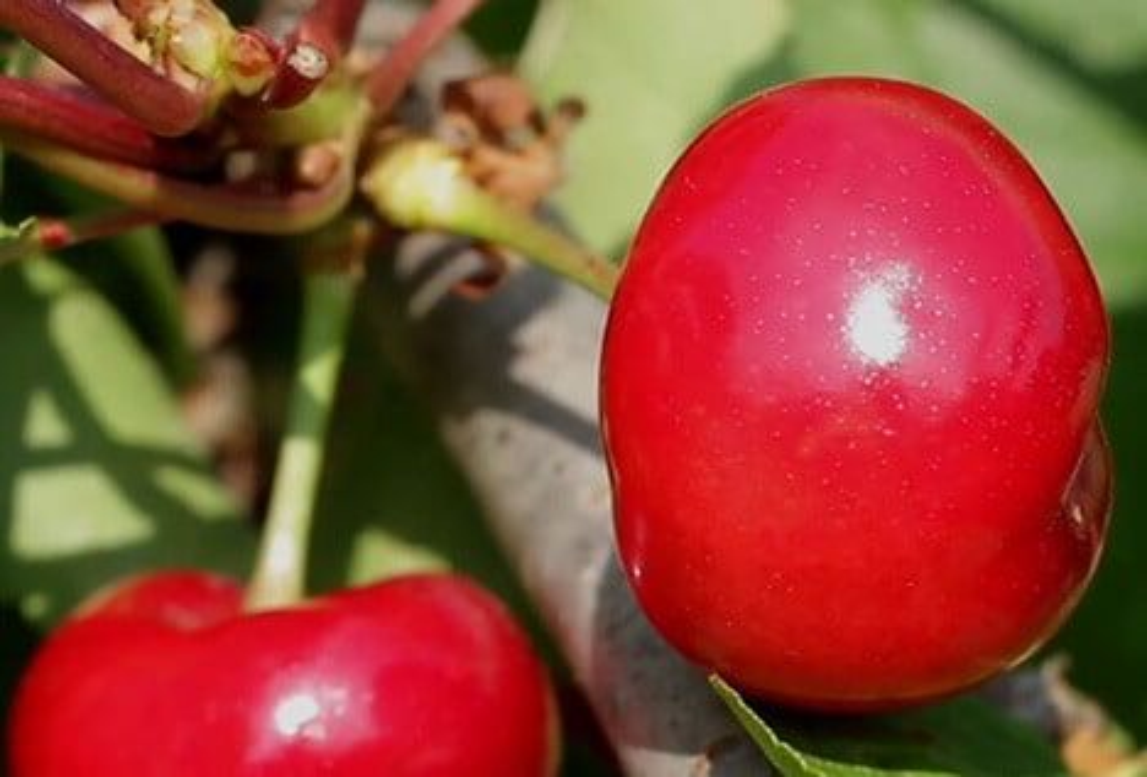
Input: Check: the red cherry at (854, 398) nearer than 0.3 meters to camera?
Output: Yes
Input: Range to the cherry stem at (302, 442)?
Output: 0.199 meters
Input: I'd like the distance from the camera to pixel (40, 520).
Output: 0.212 meters
Input: depth from camera for pixel (278, 11)
Output: 0.219 meters
Input: Estimate how far from the lens pixel (305, 150) is.
Output: 0.195 meters
Input: is pixel (832, 180) further away than 0.24 meters from cam
Output: No
